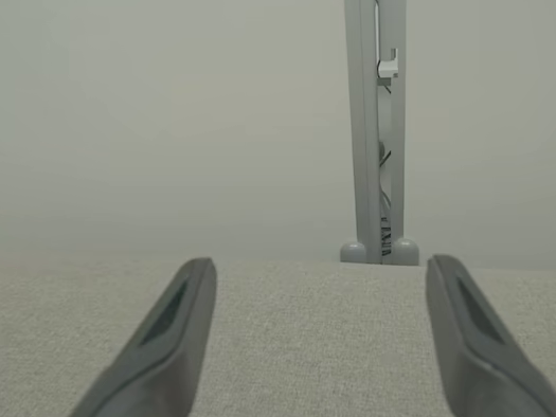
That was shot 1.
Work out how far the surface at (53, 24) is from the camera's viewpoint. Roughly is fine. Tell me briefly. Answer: The surface at (53, 24) sits 736 mm from the camera.
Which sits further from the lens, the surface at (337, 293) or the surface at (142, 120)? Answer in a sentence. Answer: Between the surface at (142, 120) and the surface at (337, 293), the more distant from the lens is the surface at (142, 120).
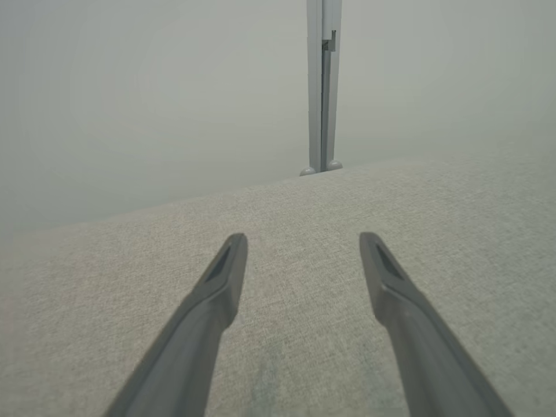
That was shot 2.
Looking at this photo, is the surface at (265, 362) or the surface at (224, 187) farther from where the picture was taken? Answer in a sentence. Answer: Seen from the camera, of the surface at (265, 362) and the surface at (224, 187) the further one is the surface at (224, 187).
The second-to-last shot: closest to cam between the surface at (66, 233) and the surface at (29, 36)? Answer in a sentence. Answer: Between the surface at (66, 233) and the surface at (29, 36), the one that comes first in depth is the surface at (29, 36).
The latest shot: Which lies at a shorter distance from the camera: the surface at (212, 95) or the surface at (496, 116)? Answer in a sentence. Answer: When the surface at (212, 95) and the surface at (496, 116) are compared by distance to the camera, the closer is the surface at (212, 95).
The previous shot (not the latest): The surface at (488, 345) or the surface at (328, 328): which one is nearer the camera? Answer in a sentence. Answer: Weighing the surface at (488, 345) against the surface at (328, 328) for camera distance, the nearer is the surface at (488, 345).
